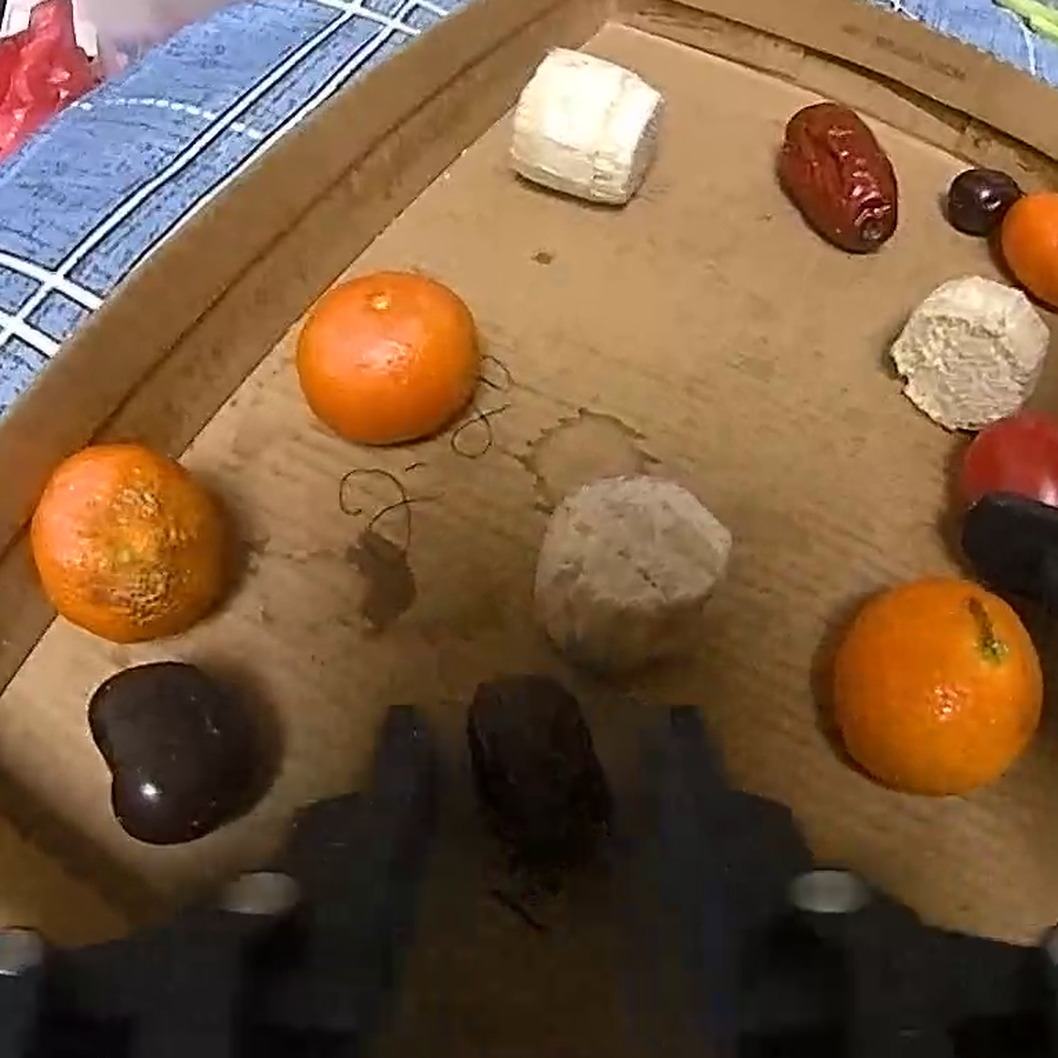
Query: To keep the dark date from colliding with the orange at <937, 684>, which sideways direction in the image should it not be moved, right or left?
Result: right
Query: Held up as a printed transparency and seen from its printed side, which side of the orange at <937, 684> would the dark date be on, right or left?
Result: left
